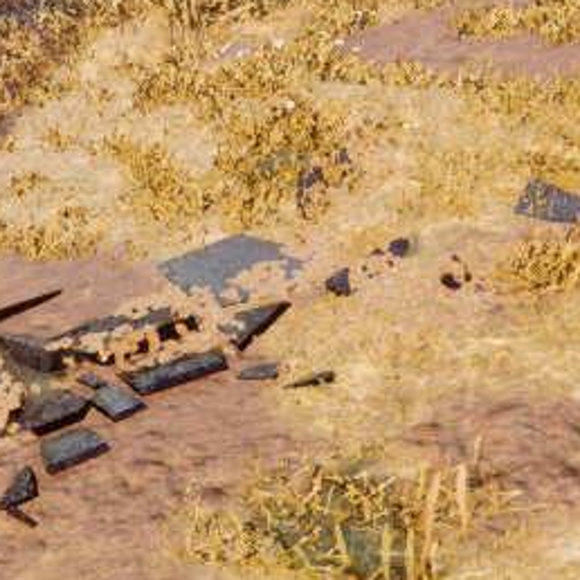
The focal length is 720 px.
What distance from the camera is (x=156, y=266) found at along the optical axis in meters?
10.2

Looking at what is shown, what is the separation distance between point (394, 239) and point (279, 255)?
1.44 m

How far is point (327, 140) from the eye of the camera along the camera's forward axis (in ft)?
39.1

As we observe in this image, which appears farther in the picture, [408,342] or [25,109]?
[25,109]

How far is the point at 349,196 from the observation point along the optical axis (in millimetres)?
11112

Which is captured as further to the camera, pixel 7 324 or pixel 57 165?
pixel 57 165

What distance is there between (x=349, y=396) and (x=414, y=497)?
1555 mm

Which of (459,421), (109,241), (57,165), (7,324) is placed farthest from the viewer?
(57,165)

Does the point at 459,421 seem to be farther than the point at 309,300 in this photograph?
No

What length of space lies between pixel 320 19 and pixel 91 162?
20.9 ft

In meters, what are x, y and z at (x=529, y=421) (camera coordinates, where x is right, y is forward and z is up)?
(1.97, 6.58, -1.17)

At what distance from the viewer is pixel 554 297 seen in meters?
8.27

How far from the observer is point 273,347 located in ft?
26.7

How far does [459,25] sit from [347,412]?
11.7 metres

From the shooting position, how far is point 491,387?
7126 millimetres

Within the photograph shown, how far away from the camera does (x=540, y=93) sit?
12280mm

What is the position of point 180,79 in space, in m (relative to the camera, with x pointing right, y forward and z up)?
(-2.41, 16.17, 4.20)

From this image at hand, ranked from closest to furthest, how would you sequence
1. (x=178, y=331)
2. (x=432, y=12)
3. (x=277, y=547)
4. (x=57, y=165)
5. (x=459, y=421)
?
(x=277, y=547) → (x=459, y=421) → (x=178, y=331) → (x=57, y=165) → (x=432, y=12)

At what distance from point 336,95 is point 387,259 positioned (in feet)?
17.4

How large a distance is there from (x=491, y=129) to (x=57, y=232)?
21.1ft

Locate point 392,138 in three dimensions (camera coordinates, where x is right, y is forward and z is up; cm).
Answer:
(134, 1186, 205)

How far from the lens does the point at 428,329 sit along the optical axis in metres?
7.70

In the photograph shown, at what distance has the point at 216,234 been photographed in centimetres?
1092
